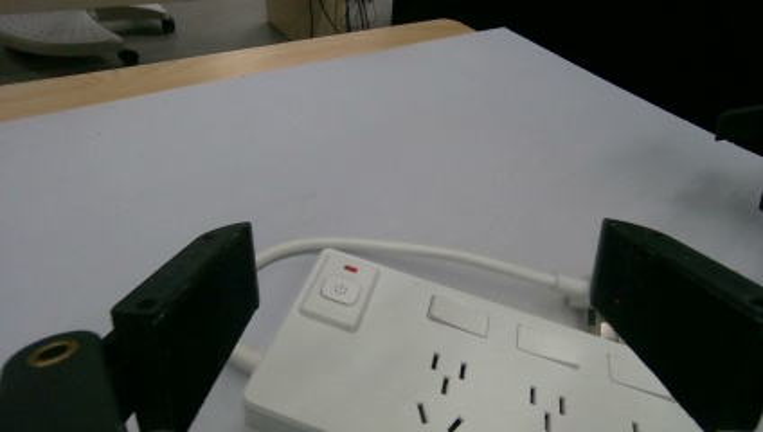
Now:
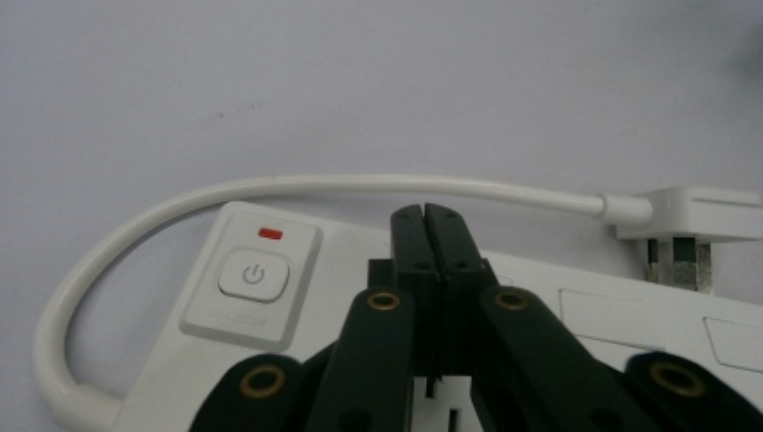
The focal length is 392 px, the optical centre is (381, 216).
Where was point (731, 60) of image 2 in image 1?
[678, 194]
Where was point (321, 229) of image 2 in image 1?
[379, 270]
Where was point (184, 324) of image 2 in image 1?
[302, 309]
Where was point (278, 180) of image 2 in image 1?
[351, 240]
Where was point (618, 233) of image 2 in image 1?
[570, 302]
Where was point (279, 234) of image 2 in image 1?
[355, 270]
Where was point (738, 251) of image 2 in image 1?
hidden
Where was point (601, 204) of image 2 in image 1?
[554, 280]
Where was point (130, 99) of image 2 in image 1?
[258, 177]
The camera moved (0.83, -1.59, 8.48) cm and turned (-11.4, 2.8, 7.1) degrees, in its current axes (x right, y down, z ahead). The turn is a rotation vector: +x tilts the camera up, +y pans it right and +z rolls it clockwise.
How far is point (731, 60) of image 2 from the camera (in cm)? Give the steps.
Same point in image 1: (678, 194)
Lens distortion: small
With the camera's turn undone = (678, 194) rotated by (11.4, -2.8, -7.1) degrees = (650, 80)
Shift in x = 650 - 731 = -81 px
Pixels from centre = 650 - 381 = 269 px
Depth = (focal length × move right - pixels from centre × move ahead) / shift = (392 × 0.83 - 269 × 8.48) / (-81) = (325.36 - 2281.12) / (-81) = -1955.76 / (-81) = 24.1 cm
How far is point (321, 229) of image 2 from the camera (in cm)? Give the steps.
Same point in image 1: (379, 270)
Lens distortion: small
With the camera's turn undone = (379, 270) rotated by (11.4, -2.8, -7.1) degrees = (362, 193)
Shift in x = 362 - 321 = 41 px
Pixels from centre = 362 - 381 = -19 px
Depth = (focal length × move right - pixels from centre × move ahead) / shift = (392 × 0.83 - (-19) × 8.48) / 41 = (325.36 - (-161.12)) / 41 = 486.48 / 41 = 11.9 cm
